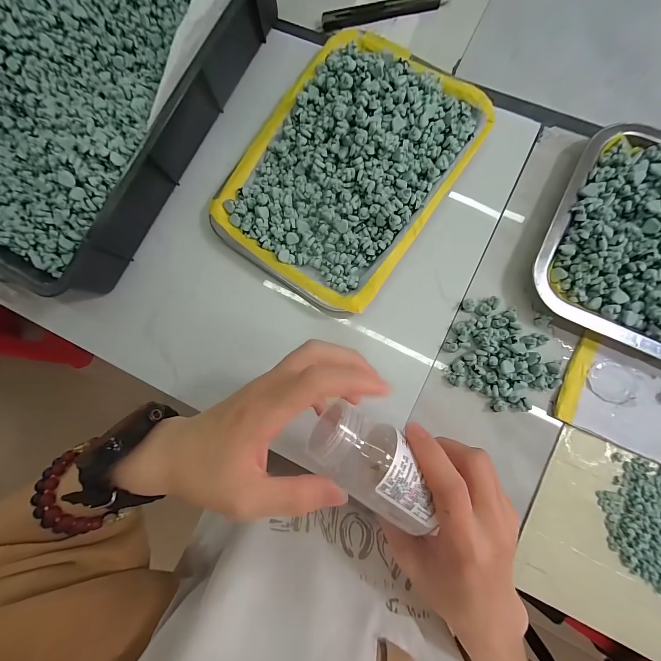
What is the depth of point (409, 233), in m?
0.266
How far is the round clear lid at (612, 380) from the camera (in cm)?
26.2
